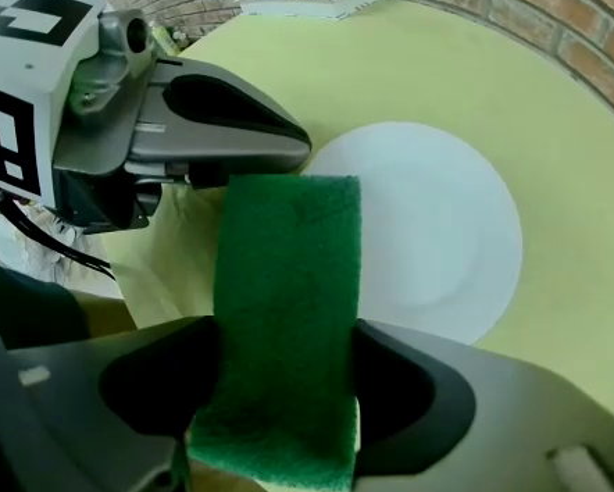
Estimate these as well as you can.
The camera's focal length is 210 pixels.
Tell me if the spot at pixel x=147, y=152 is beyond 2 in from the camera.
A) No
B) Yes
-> B
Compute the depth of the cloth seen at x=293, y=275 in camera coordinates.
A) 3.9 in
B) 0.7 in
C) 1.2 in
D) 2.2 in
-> A
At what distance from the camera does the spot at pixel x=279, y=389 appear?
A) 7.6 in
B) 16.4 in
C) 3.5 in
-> C
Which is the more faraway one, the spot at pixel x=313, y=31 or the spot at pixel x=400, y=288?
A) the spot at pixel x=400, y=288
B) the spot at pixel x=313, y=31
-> B
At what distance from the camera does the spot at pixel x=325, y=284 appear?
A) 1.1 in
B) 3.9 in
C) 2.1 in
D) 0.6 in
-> B
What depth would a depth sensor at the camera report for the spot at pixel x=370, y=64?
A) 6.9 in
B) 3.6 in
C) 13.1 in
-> A
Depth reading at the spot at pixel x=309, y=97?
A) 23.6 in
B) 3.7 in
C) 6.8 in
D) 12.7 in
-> C
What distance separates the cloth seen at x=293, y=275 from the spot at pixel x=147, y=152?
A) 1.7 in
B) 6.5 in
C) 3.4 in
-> C
